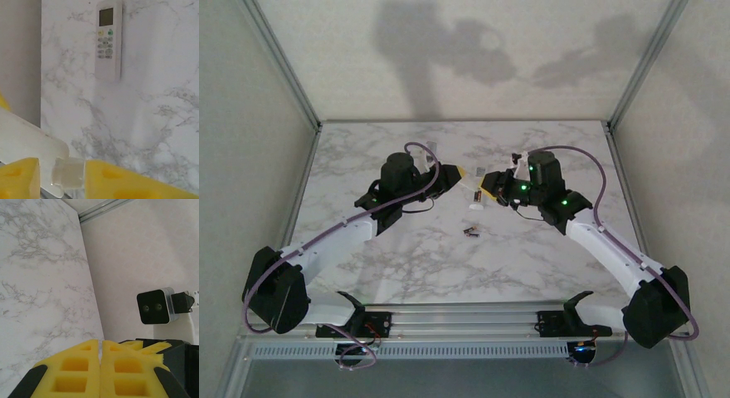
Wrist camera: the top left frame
- Sanity check: how long is the white remote located at (108,39) really?
- around 12.5 cm
- Between the flat white plate located at (14,133) and the white remote located at (108,39), what's the distance?
- around 35.6 cm
- For my depth test, please say which of the flat white plate located at (14,133) and the white remote located at (108,39) is the farther object.
- the white remote
